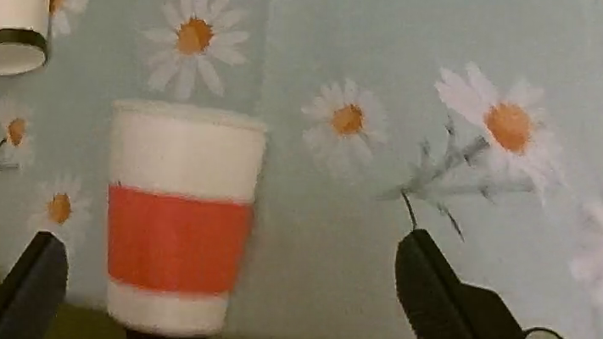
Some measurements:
[INFO] the red-sleeved cup at pixel (183,165) width, estimated (mm): 60
[INFO] depth of the red-sleeved cup at pixel (183,165) (mm): 199
